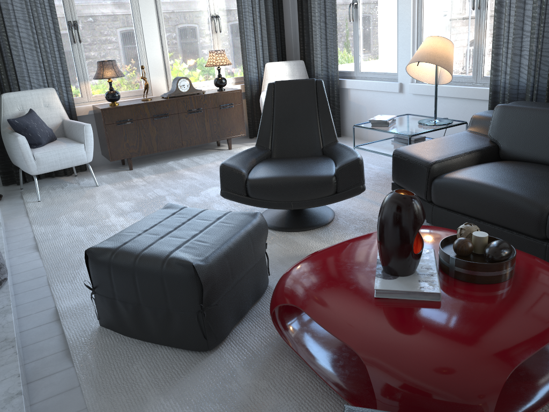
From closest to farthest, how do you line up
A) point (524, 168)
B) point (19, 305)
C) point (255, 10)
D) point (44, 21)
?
point (19, 305) → point (524, 168) → point (44, 21) → point (255, 10)

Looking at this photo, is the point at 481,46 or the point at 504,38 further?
the point at 481,46

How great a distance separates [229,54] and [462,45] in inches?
97.8

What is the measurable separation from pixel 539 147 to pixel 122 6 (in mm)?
3815

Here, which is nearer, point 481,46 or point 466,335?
point 466,335

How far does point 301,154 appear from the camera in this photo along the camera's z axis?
123 inches

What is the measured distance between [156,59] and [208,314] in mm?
3660

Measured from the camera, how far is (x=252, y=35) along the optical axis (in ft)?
16.9

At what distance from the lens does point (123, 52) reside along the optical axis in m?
4.65

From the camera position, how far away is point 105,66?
13.7 feet

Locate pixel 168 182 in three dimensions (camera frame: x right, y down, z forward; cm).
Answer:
(-89, -4, 397)

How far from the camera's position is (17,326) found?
1971 millimetres

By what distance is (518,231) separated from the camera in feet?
7.14

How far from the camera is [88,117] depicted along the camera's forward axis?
460cm

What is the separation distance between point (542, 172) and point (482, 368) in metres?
1.52

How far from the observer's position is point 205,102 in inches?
183

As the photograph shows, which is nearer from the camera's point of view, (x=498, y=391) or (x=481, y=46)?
(x=498, y=391)

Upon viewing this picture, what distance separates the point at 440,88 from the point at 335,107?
1.33m

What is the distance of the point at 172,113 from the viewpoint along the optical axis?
451cm

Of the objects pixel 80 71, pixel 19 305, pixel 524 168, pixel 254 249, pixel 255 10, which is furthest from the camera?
pixel 255 10

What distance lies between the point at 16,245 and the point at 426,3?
3586 mm

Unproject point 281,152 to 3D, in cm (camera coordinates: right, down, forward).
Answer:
(4, -23, 314)

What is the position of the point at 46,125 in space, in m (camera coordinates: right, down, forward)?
(-1.99, -0.54, 4.16)
